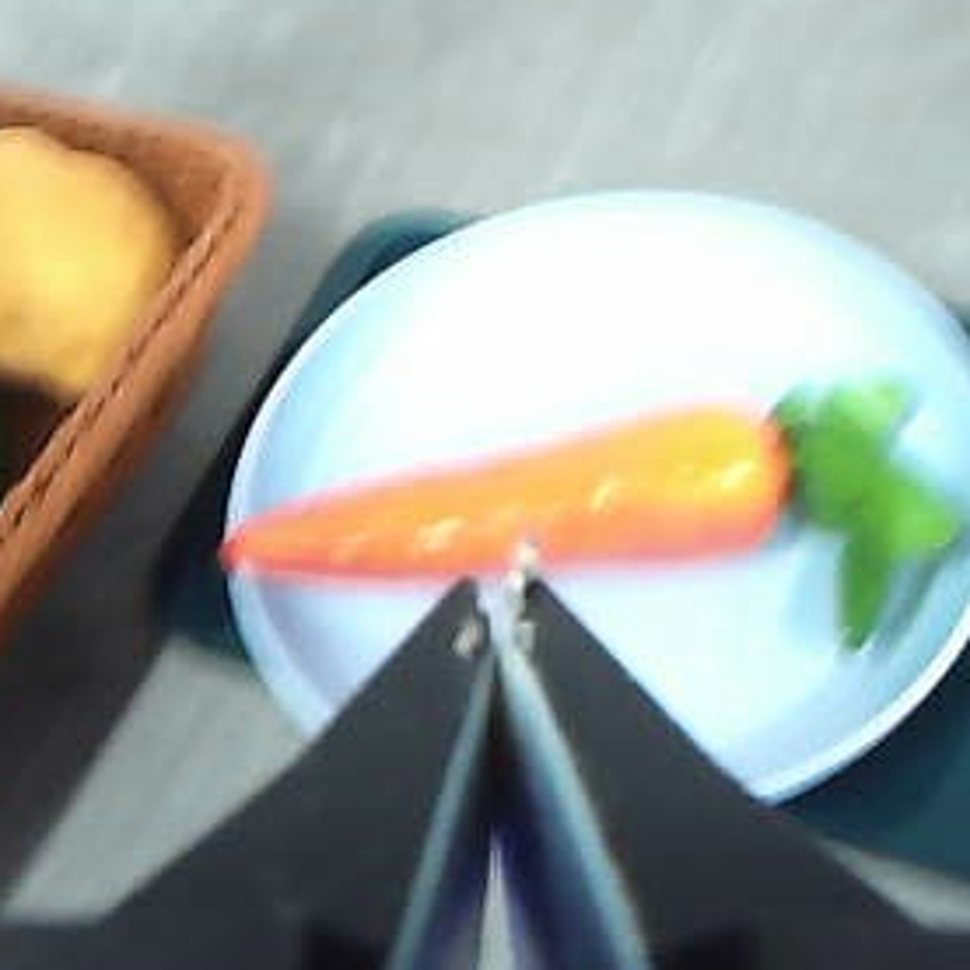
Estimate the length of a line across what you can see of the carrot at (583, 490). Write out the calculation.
Physical size ~ 13.1 cm
Edge pixels: (261, 516), (788, 474)
Size in the image = sqrt((788 - 261)**2 + (516 - 474)**2) = 529 px
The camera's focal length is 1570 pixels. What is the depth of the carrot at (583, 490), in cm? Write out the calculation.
Depth = focal length * physical size / size in the image = 1570 * 13.1 / 529 = 38.9 cm
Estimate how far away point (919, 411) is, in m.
0.412
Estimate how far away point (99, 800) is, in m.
0.400
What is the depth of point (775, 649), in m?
0.389
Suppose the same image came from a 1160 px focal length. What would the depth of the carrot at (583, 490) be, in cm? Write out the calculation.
Depth = focal length * physical size / size in the image = 1160 * 13.1 / 529 = 28.7 cm
